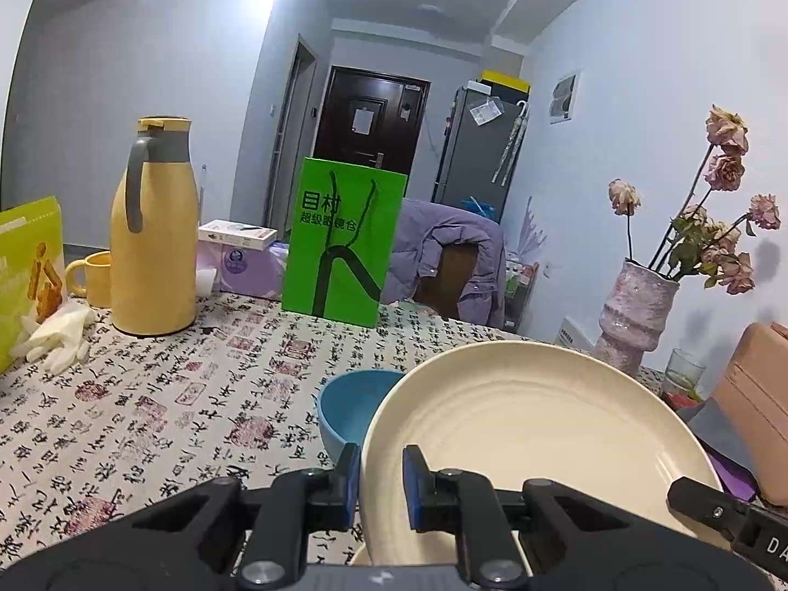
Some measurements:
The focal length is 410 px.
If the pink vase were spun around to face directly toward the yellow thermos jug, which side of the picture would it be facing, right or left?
Left.
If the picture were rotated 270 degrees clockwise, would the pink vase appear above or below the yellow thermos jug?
Above.
